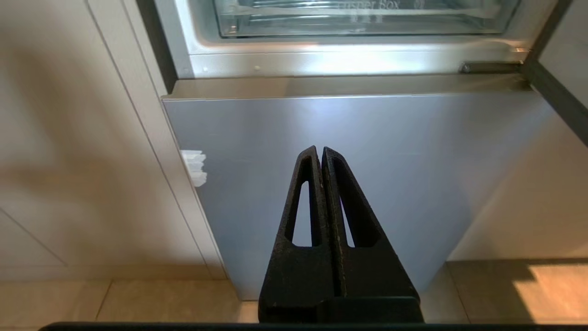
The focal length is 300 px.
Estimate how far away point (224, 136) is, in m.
0.481
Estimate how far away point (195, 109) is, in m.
0.447
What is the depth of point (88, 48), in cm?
45.8
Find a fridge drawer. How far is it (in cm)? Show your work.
Location: (363, 23)
Edge pixels: (216, 19), (510, 19)
Size in pixels = 510 - 216 = 294 px
Real size ≈ 44.9 cm
Distance = focal length * real size / size in pixels = 300 * 44.9 / 294 = 45.8 cm
